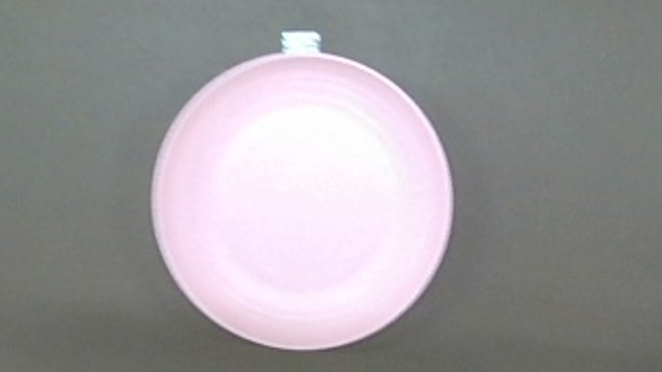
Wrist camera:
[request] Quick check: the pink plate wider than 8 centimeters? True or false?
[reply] true
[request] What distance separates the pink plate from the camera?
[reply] about 54.3 centimeters
